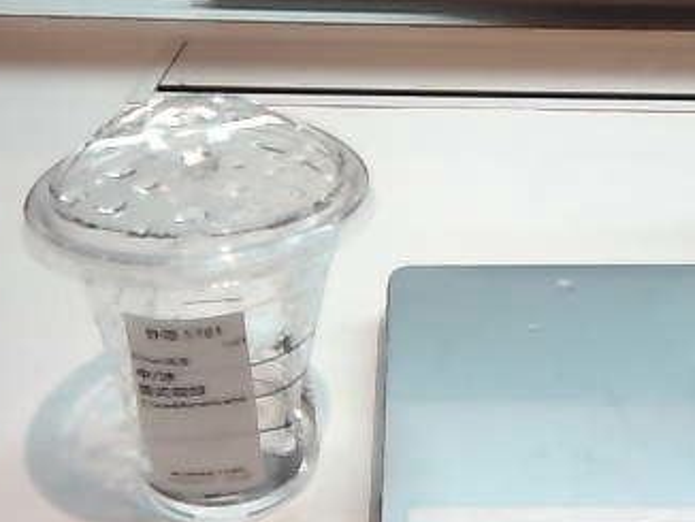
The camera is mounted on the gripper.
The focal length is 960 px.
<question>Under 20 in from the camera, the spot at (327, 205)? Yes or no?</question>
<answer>Yes.</answer>
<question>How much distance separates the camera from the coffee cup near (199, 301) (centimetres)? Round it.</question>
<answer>About 26 cm.</answer>
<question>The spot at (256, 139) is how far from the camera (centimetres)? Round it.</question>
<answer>It's about 30 cm away.</answer>
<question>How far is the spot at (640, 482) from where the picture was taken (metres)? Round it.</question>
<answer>Looks like 0.29 m.</answer>
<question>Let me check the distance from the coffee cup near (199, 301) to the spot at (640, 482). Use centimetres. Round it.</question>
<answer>They're about 14 cm apart.</answer>
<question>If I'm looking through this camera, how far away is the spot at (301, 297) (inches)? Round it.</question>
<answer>I'd say 11 in.</answer>
